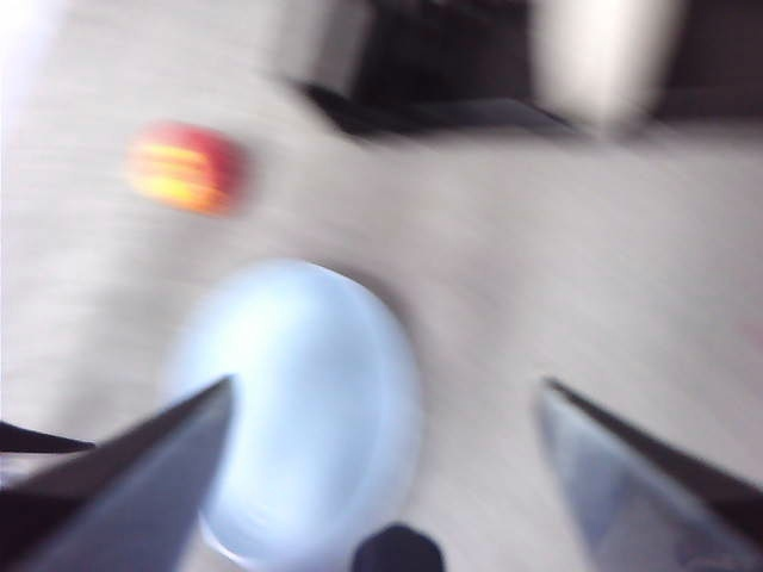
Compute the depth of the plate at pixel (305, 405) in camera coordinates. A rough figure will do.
The distance between the camera and the plate at pixel (305, 405) comes out to 0.39 m.
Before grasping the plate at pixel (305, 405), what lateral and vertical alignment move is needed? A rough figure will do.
Lining up the fingers on the plate at pixel (305, 405) means moving them 0.06 m left and 0.15 m down.
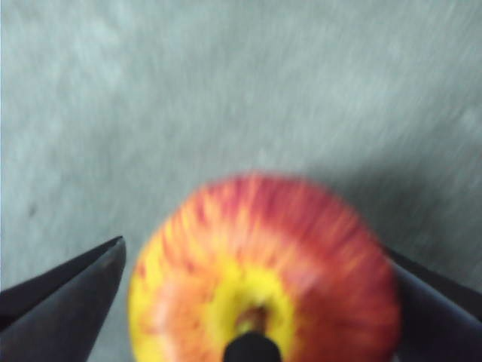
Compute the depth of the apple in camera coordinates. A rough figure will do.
The distance between the camera and the apple comes out to 0.07 m.
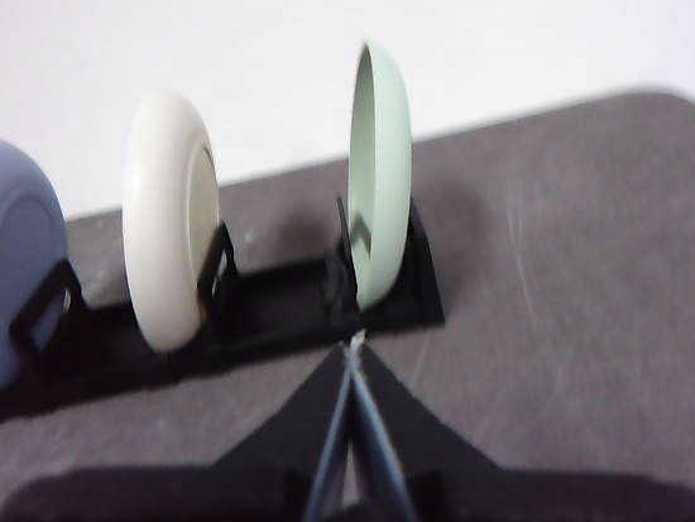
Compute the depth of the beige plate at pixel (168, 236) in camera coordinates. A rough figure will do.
The distance between the camera and the beige plate at pixel (168, 236) comes out to 0.35 m.
